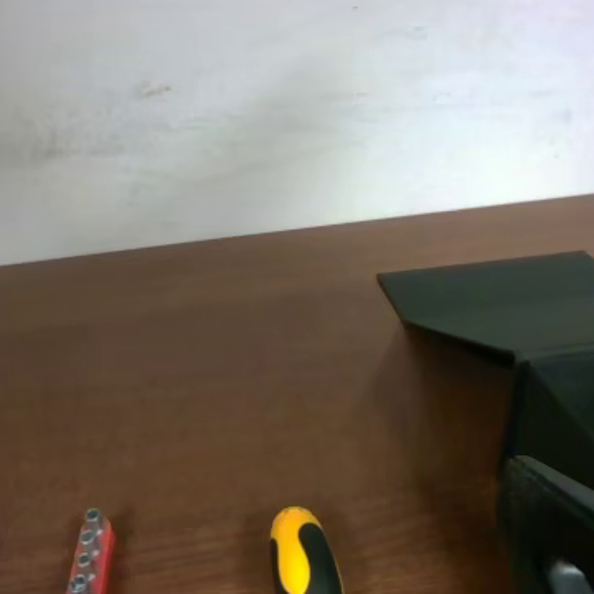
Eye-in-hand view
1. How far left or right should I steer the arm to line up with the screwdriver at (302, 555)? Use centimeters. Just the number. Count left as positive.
-2.5
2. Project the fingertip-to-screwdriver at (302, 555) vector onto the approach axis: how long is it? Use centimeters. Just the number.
9.3
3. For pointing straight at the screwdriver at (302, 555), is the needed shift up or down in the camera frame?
down
